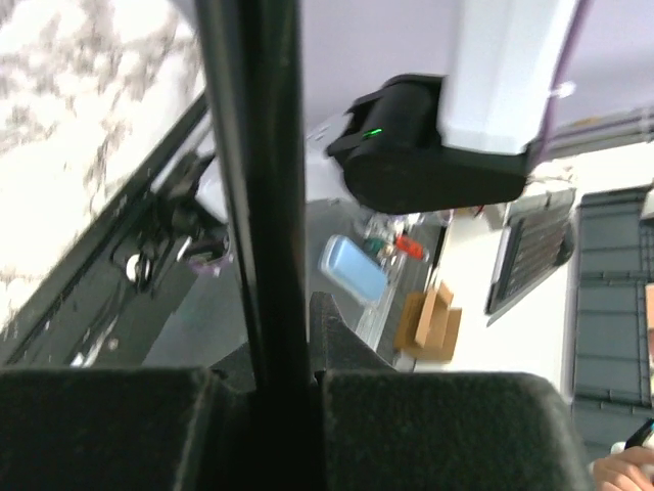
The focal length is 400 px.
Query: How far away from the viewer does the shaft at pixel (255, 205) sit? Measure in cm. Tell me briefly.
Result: Around 4.9 centimeters.
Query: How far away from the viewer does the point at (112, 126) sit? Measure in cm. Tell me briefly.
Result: Around 50.8 centimeters.
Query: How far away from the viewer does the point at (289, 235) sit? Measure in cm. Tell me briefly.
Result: Around 5.3 centimeters.
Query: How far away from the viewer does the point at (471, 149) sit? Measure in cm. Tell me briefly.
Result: Around 24.8 centimeters.
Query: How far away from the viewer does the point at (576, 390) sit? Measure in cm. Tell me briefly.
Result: Around 186.2 centimeters.
